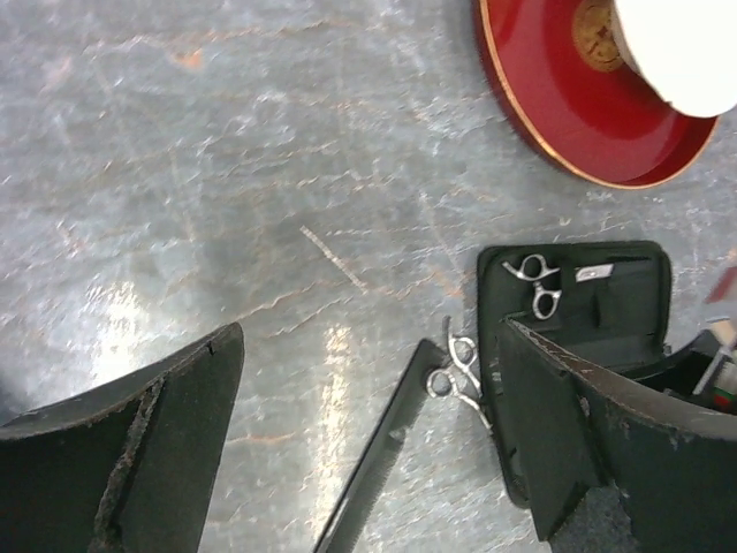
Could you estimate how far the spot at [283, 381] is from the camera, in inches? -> 12.8 in
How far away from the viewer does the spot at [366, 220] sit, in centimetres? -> 34.6 cm
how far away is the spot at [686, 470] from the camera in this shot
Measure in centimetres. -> 6.0 cm
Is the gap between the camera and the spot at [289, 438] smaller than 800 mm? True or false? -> True
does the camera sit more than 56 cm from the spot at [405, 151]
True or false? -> False
